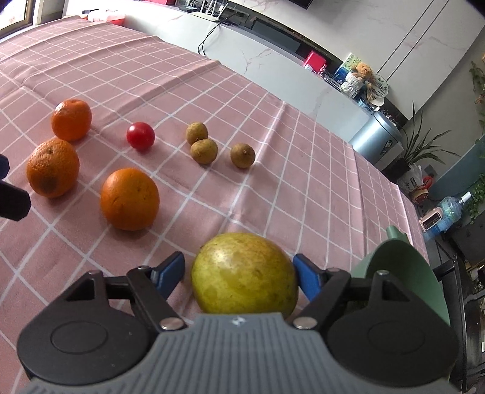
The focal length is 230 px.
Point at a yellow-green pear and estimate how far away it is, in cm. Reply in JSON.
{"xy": [245, 274], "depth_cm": 10.5}
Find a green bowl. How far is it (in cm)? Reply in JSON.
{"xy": [403, 272], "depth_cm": 18.3}
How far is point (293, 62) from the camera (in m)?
1.288
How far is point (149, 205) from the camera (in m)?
0.148
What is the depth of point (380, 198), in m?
0.387
